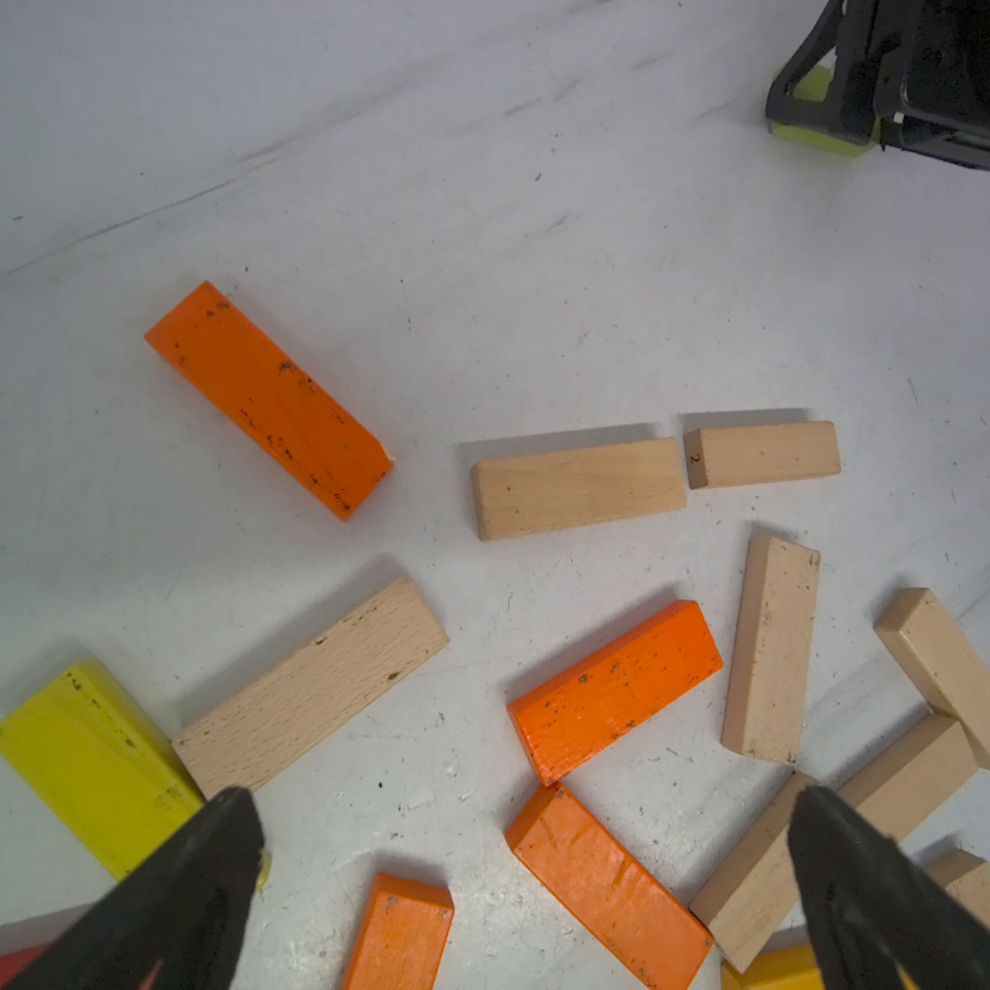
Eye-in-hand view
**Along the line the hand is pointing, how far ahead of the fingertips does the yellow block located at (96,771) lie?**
Around 5.4 cm

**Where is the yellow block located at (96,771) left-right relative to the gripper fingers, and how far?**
Left: 12.6 cm

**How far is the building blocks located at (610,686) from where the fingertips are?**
Around 13.2 cm

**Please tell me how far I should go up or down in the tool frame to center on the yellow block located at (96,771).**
Down: 5.9 cm

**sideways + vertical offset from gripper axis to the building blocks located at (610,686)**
Right: 4.1 cm, down: 7.4 cm

